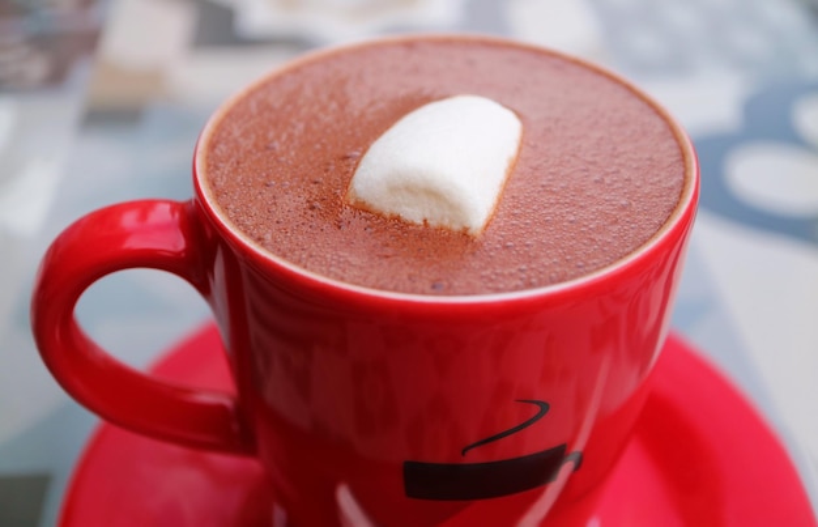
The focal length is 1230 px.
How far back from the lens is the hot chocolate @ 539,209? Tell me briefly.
The hot chocolate @ 539,209 is at a depth of 200 mm.

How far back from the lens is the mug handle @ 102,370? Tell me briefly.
The mug handle @ 102,370 is at a depth of 219 mm.

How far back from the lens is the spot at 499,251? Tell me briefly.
The spot at 499,251 is at a depth of 192 mm.

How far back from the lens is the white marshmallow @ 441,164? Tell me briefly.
The white marshmallow @ 441,164 is at a depth of 198 mm.

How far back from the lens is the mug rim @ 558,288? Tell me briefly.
The mug rim @ 558,288 is at a depth of 180 mm.

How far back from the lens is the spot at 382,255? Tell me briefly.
The spot at 382,255 is at a depth of 191 mm.

